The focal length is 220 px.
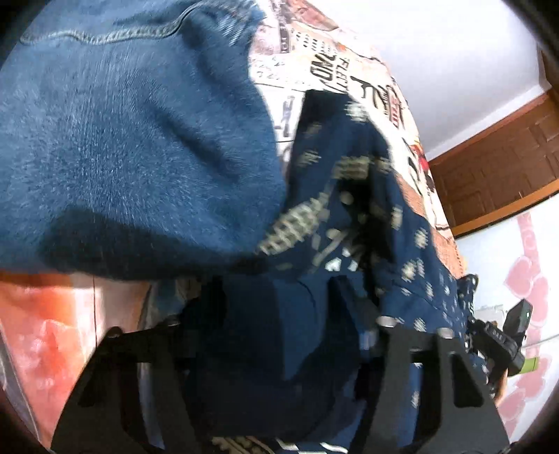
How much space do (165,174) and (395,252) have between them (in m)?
0.10

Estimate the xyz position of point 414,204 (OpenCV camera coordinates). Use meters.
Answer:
(0.141, -0.022, 0.192)

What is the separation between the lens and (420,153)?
403 millimetres

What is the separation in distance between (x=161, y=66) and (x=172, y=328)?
0.333ft

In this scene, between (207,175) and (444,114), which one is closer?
(207,175)

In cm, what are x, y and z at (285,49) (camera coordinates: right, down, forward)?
(0.8, -27.0, 25.0)

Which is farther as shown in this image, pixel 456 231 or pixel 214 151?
pixel 456 231

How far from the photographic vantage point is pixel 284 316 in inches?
3.09

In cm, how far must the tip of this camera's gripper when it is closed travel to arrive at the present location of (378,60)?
53.8

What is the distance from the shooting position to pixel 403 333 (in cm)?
6.4

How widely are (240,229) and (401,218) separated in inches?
2.85

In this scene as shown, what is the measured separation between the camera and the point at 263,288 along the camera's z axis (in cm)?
8.1

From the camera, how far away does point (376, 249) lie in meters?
0.10

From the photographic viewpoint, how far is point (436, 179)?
152.2 centimetres

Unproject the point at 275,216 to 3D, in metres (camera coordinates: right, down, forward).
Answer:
(-0.001, -0.003, 0.076)

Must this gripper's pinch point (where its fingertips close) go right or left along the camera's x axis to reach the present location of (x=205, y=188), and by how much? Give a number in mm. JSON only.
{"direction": "left", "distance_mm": 25}

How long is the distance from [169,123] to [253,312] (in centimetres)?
7.5

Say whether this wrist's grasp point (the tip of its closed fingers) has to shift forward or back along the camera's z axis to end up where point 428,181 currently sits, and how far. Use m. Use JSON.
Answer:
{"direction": "forward", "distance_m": 0.257}

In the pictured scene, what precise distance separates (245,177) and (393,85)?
0.48 metres

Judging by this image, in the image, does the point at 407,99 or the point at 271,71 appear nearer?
the point at 271,71

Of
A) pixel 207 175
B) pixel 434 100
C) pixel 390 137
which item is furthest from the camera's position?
pixel 434 100

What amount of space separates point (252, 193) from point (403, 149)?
0.22 m

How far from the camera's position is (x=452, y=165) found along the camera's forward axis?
1.37m

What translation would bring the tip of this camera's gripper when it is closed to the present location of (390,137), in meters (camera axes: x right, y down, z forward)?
(0.121, -0.132, 0.069)

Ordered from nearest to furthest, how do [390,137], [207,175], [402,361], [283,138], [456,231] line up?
[402,361], [207,175], [283,138], [390,137], [456,231]

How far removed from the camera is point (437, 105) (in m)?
1.09

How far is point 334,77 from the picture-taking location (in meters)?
0.27
